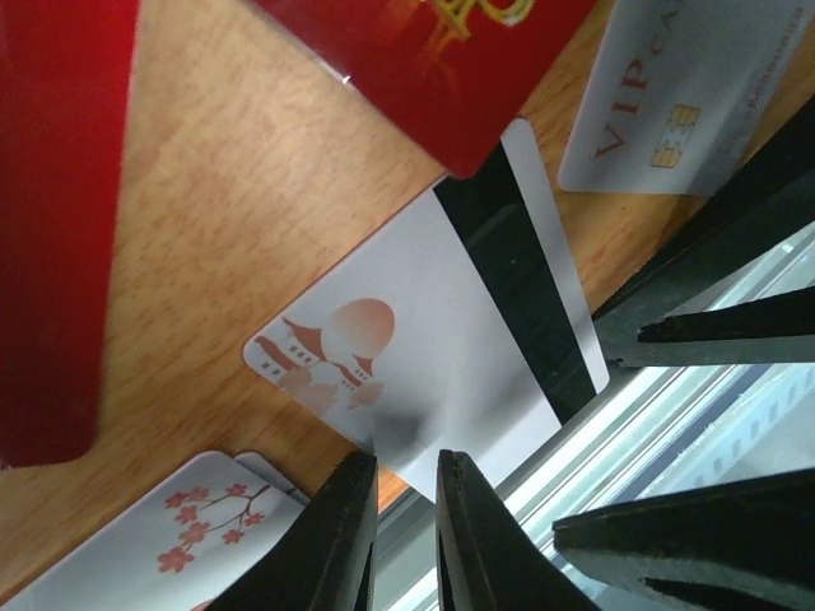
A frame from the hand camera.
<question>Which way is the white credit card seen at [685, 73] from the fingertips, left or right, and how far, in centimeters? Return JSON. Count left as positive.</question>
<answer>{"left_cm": -4.7}</answer>
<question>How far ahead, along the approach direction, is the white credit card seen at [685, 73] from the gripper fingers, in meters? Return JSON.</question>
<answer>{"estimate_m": 0.023}</answer>
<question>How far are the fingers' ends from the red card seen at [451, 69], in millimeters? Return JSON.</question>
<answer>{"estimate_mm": 71}</answer>
